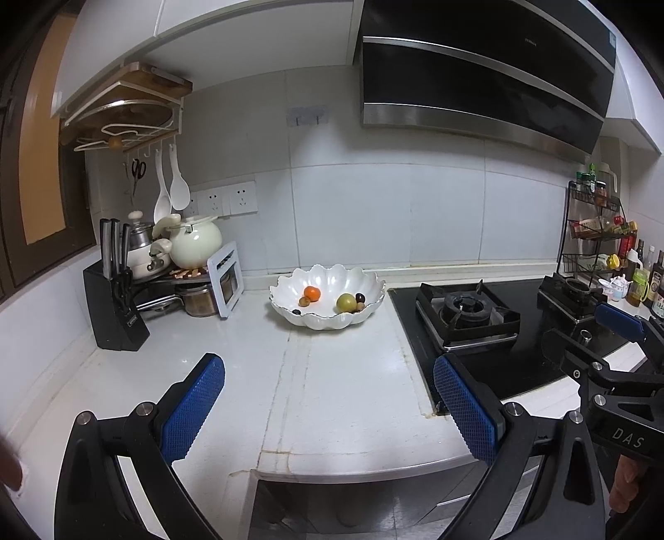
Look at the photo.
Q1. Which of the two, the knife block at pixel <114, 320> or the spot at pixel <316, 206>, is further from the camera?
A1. The spot at pixel <316, 206> sits farther back.

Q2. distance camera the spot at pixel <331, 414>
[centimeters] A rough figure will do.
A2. 36 centimeters, roughly.

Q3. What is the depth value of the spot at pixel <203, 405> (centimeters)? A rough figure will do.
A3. Around 9 centimeters.

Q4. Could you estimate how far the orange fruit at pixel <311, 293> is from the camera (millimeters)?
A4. I'd estimate 660 millimeters.

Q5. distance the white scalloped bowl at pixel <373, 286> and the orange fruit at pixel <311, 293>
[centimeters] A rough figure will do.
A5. 16 centimeters

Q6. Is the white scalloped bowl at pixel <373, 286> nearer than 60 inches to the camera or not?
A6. yes

